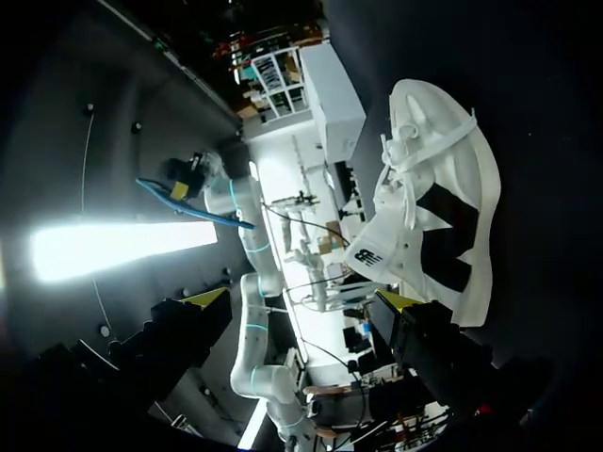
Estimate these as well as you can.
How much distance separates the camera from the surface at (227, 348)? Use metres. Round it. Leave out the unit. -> 3.1
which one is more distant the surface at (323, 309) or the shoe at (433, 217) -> surface at (323, 309)
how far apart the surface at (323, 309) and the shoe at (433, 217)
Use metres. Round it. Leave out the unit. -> 2.0
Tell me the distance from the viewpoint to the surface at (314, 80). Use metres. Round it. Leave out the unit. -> 0.4
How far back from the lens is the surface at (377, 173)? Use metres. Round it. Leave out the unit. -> 0.5
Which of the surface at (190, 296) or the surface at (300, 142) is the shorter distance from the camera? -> surface at (190, 296)
